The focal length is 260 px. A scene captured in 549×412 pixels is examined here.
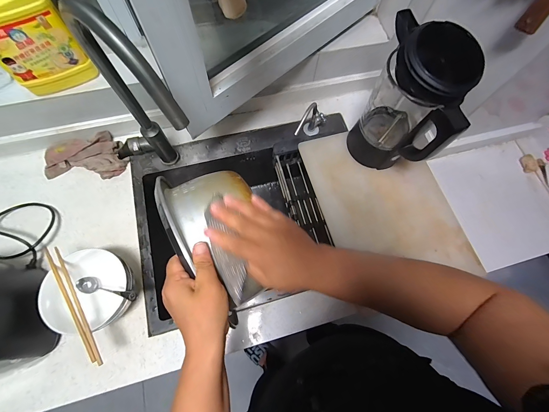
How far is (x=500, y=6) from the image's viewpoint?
0.453 m

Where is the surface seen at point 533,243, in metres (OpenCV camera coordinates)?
(0.651, 0.095, 0.643)

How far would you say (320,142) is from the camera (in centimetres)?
68.7

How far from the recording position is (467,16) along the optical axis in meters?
0.514

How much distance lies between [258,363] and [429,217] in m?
0.918

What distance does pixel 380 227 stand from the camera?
0.610m

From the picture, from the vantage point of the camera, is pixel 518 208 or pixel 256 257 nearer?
pixel 256 257

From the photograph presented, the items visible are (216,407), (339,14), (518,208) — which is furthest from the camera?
(518,208)

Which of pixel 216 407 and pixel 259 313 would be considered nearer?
pixel 216 407

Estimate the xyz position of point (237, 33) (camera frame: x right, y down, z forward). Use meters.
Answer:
(-0.094, -0.435, 0.645)

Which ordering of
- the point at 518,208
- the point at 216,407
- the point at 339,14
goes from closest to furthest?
1. the point at 216,407
2. the point at 339,14
3. the point at 518,208

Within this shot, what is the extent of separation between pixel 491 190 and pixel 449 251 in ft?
0.762

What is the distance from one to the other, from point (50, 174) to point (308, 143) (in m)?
0.641

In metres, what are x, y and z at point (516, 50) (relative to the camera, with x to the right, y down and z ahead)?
(0.429, -0.275, 0.453)

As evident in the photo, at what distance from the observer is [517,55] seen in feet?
1.493

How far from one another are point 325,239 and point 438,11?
22.44 inches

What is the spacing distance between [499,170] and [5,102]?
1.185 meters

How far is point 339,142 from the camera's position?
687 millimetres

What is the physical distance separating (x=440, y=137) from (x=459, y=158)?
0.931ft

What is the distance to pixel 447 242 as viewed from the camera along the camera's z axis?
600mm

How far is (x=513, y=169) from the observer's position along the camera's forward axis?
2.162 ft

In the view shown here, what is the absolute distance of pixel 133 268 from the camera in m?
0.555

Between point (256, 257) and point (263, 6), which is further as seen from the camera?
point (263, 6)
